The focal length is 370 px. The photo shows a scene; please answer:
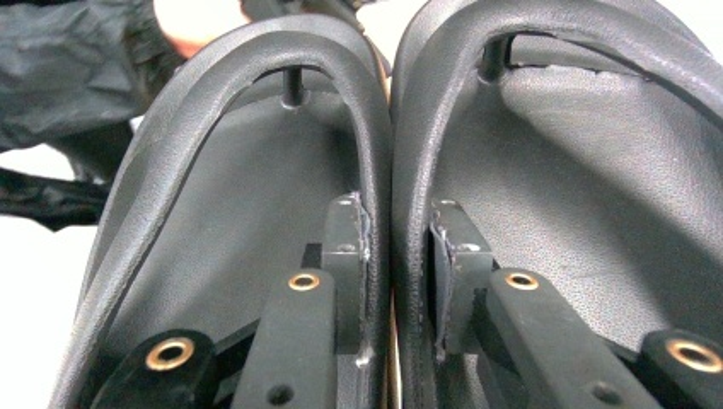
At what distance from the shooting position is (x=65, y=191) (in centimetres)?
42.6

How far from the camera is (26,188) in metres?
0.425

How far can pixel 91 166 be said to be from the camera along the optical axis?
1.378 ft

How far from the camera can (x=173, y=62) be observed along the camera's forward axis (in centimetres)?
30.9

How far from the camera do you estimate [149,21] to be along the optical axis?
28.8 centimetres

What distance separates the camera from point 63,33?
282 mm

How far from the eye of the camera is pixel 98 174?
0.431 m

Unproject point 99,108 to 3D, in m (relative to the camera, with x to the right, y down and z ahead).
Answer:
(-0.224, -0.082, 0.316)

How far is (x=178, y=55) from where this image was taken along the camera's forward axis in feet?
1.005

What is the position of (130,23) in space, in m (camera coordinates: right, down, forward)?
(-0.179, -0.141, 0.286)

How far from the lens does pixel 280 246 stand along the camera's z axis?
0.557 ft
